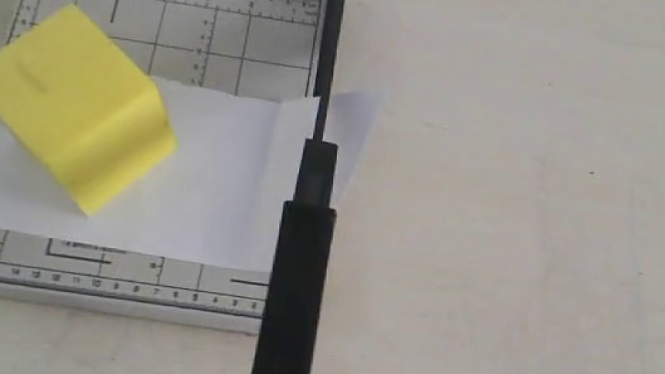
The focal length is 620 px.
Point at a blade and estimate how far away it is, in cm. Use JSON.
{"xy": [284, 369], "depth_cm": 19.4}
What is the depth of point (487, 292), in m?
0.371
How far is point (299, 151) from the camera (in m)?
0.332
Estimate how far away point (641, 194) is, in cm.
39.9
